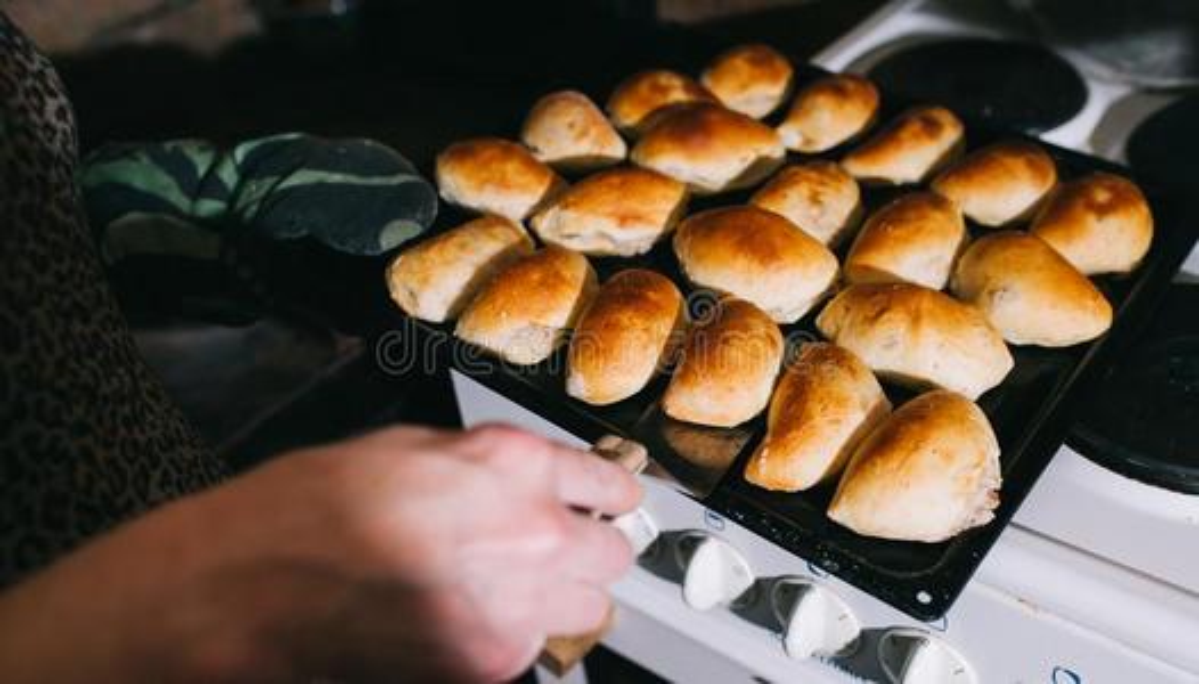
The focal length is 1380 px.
### How far is point x=700, y=144 from where the picture was taken? Round it. Tell me briefly.
Approximately 85 cm.

### Which is at a greater distance from the camera, the oven knob at x=812, y=619 or the stovetop burner at x=988, y=80? Tell me briefly.
The stovetop burner is farther.

### Report the depth value at the golden brown pastry at x=917, y=338. Round it. Tell me briefly.
I'd say 72 cm.

### The green oven glove at x=245, y=217 is how far from the camera? Round it. Tell me briefly.
It's about 87 cm away.

### What's the distance between the oven knob at x=812, y=619 and point x=735, y=281? Round it. Tell me briefly.
About 20 cm, straight-line.

### Tell me the distance between the camera and point x=735, y=281. Round it. Tell me briefly.
It's about 78 cm away.

